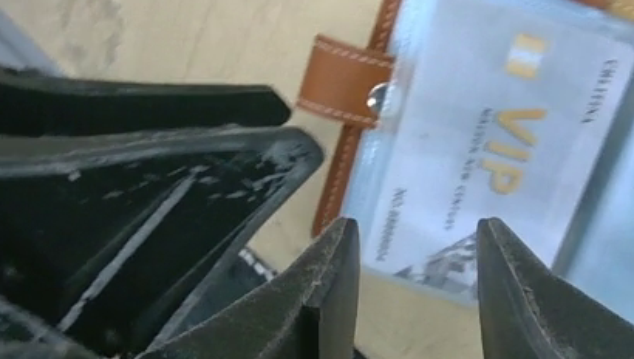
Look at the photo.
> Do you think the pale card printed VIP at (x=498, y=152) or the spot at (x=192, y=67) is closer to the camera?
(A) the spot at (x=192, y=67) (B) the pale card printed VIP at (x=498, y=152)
B
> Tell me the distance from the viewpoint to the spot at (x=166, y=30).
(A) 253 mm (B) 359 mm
B
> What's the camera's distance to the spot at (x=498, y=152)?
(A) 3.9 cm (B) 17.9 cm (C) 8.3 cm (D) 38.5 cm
B
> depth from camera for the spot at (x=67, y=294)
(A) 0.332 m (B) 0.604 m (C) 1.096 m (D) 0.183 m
D
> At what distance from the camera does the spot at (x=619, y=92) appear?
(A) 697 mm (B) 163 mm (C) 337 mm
B
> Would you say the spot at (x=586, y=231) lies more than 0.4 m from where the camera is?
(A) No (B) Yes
A
